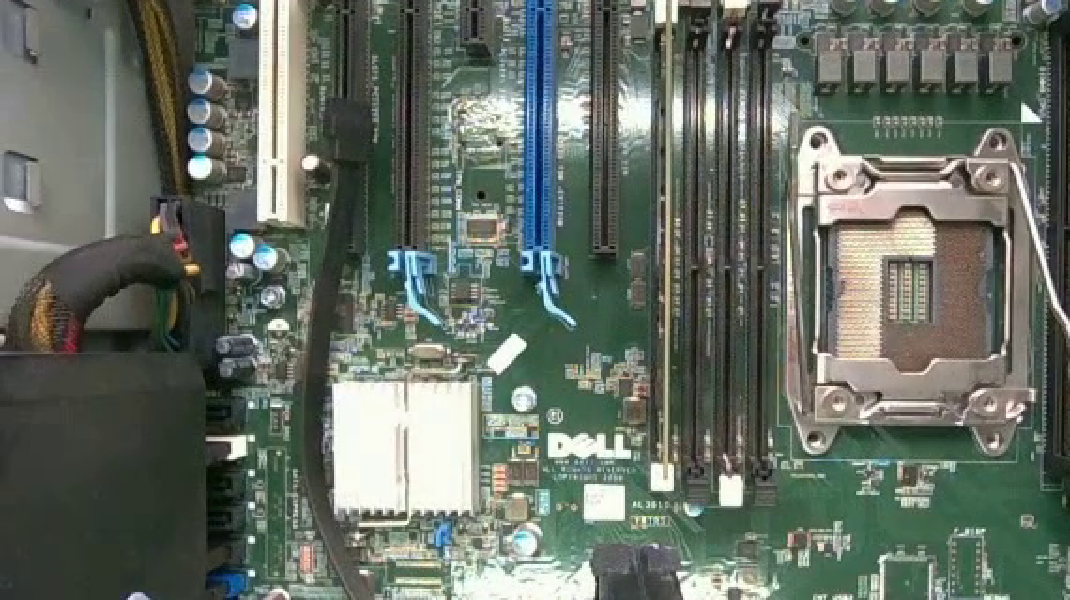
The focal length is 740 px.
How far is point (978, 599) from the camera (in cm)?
23.4
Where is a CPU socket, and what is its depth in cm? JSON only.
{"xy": [907, 244], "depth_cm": 23.0}
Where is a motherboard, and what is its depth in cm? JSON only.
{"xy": [727, 276], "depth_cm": 23.2}
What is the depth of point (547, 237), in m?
0.228
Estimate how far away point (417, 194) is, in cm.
23.2
